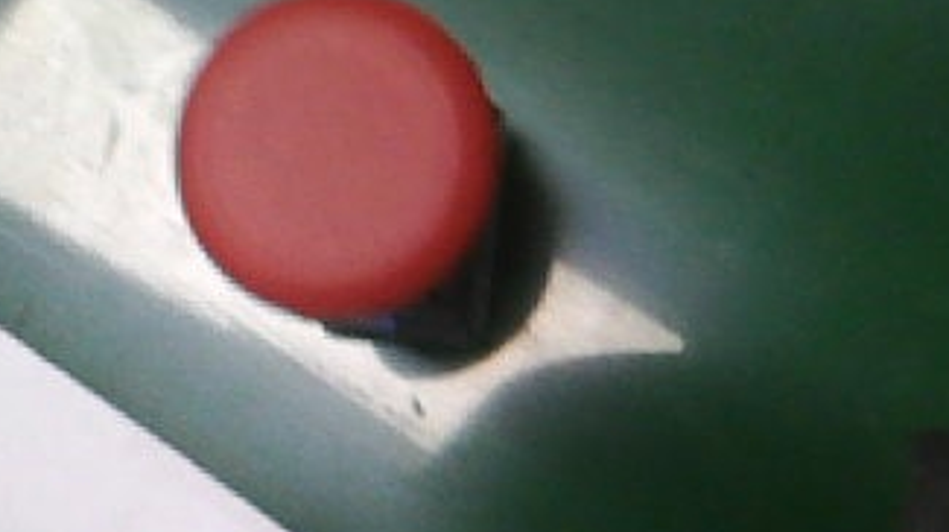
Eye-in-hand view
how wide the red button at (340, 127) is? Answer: About 3.7 centimetres, judging by the image.
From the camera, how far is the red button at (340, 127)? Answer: 16.1 centimetres from the camera.
